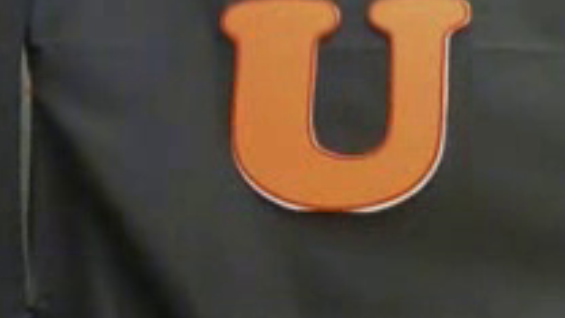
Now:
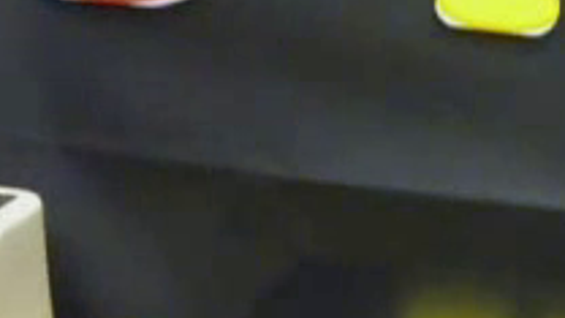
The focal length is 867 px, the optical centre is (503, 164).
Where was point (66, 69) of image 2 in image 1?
[306, 265]
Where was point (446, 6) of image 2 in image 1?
out of view
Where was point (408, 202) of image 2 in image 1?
out of view
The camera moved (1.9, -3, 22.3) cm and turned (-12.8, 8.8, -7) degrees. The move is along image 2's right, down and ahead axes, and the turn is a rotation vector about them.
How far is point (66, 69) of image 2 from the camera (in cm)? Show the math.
Same point in image 1: (306, 265)
Lens distortion: too large to triangulate
Depth: about 70.7 cm
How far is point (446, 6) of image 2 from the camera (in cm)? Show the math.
Same point in image 1: out of view, so can't triangulate
Depth: about 73.2 cm
